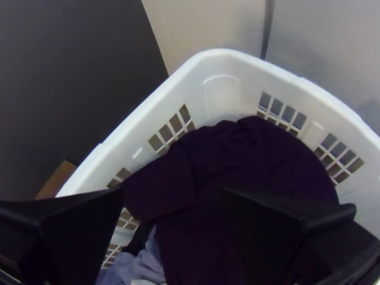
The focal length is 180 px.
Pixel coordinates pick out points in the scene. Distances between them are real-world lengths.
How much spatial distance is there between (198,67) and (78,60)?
587 mm

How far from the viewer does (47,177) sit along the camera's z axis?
717 millimetres

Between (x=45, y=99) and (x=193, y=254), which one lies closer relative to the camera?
(x=193, y=254)

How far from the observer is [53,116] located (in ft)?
1.980

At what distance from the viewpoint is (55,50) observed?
471mm

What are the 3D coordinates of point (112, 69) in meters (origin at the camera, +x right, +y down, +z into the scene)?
(-0.343, -0.333, 0.726)

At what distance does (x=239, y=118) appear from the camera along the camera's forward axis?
315 mm

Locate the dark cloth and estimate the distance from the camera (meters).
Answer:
(258, 153), 0.266 meters

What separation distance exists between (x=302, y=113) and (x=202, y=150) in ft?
0.535

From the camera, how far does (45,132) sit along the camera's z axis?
60.5 centimetres

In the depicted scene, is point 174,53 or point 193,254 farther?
point 174,53

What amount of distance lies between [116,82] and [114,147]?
0.687 metres

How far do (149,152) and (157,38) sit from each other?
759 mm

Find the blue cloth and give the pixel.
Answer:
(142, 267)

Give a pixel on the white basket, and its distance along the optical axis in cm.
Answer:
(222, 51), 25.7 cm

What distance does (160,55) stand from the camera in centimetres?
89.3

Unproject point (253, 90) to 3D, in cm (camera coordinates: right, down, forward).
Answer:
(10.0, -8.0, 26.2)

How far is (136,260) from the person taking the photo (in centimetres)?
23.2

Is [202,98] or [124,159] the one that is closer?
[124,159]

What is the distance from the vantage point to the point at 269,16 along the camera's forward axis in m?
0.359
